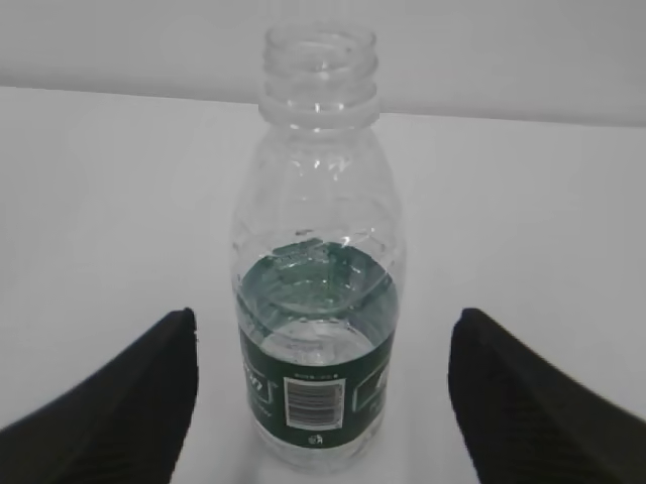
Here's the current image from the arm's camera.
(1) Please report the distance between the fingertips and the bottle.
Solution: 1.2 inches
